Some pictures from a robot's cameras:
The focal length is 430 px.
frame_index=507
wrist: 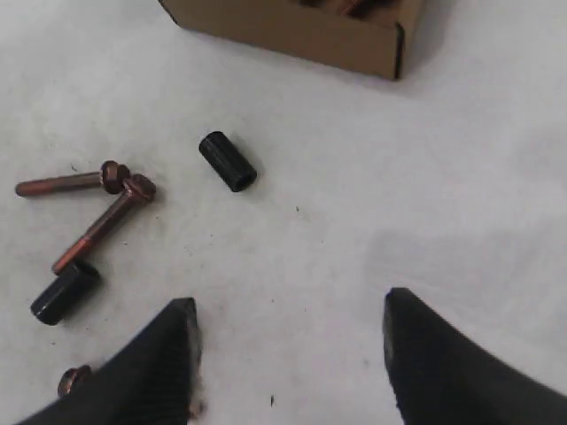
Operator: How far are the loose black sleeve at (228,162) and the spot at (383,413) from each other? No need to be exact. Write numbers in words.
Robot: one hundred forty-nine millimetres
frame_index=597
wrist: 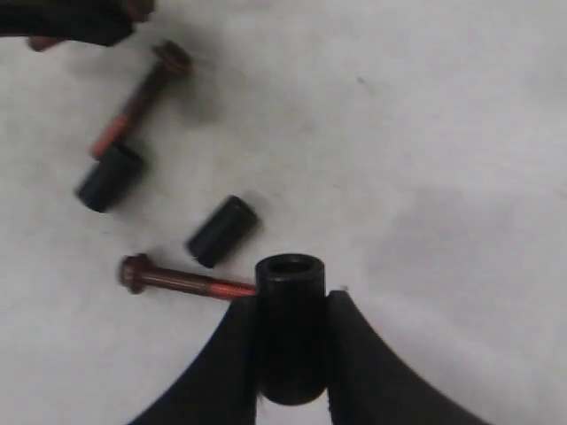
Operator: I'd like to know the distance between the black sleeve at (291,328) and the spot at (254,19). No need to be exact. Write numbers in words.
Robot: one hundred sixty-one millimetres
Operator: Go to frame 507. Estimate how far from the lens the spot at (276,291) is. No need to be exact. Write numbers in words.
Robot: two hundred thirty-three millimetres
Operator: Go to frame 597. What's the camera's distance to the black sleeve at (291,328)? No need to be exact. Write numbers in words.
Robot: one hundred one millimetres
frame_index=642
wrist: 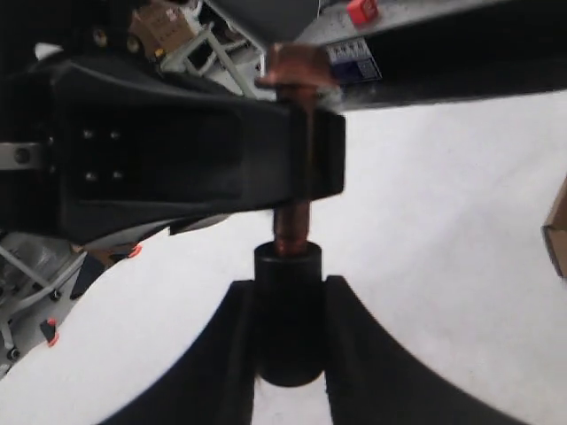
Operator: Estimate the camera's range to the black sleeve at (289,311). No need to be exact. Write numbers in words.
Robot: one hundred three millimetres
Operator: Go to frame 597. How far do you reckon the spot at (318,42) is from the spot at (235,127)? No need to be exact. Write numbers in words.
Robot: fifty-six millimetres
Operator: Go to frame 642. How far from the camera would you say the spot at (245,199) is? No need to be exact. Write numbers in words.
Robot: one hundred seven millimetres
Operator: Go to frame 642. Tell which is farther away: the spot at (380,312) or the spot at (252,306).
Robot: the spot at (380,312)
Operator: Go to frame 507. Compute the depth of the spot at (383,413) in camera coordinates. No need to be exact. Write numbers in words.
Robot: two hundred eight millimetres
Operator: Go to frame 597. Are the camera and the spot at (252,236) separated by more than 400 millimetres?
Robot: no
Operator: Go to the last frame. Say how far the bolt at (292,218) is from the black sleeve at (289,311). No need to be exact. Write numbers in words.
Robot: twenty-two millimetres
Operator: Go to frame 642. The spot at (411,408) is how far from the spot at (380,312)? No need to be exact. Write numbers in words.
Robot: two hundred eighty-seven millimetres
